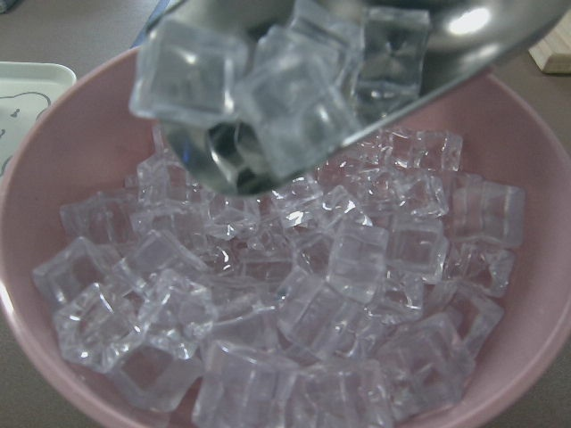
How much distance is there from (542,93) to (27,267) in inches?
14.69

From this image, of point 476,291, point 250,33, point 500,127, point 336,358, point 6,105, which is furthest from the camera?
point 6,105

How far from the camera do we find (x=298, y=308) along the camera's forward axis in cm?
15.6

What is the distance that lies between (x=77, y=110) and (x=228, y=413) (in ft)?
0.45

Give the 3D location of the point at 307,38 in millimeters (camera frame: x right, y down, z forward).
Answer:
(5, -43, 101)

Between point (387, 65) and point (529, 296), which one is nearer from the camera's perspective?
point (387, 65)

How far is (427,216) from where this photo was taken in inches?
7.54

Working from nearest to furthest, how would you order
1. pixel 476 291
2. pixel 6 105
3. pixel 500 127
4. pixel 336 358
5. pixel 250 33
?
pixel 250 33 < pixel 336 358 < pixel 476 291 < pixel 500 127 < pixel 6 105

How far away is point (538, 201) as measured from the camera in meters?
0.18

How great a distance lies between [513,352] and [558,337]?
15mm

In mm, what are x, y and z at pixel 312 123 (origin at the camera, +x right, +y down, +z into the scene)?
(7, -23, 102)

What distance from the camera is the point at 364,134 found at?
4.25 inches

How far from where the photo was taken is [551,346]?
12.1 cm

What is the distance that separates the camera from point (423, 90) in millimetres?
130

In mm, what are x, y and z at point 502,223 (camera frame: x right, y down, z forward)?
(94, 3, 180)

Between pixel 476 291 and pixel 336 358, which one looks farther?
pixel 476 291

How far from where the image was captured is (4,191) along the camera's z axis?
5.61 inches

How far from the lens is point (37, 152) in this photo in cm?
15.9

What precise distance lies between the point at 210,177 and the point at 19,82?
1.045 ft

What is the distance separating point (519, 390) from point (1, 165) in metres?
0.32

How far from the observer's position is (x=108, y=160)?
0.629 ft

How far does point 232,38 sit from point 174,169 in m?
0.11

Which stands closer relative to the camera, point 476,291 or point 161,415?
point 161,415
